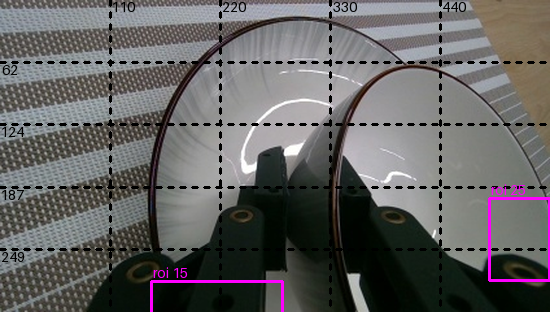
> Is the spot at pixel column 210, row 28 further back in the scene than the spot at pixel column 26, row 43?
yes
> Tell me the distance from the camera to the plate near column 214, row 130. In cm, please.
Approximately 12.9 cm.
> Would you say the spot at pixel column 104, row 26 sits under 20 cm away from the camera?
yes
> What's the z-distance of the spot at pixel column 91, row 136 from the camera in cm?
Its depth is about 11.7 cm.
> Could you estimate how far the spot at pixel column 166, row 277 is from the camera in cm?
About 5.5 cm from the camera.
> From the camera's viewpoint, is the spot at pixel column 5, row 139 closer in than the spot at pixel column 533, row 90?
yes
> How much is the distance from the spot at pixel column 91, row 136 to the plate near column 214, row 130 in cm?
I'd say 5.1 cm.
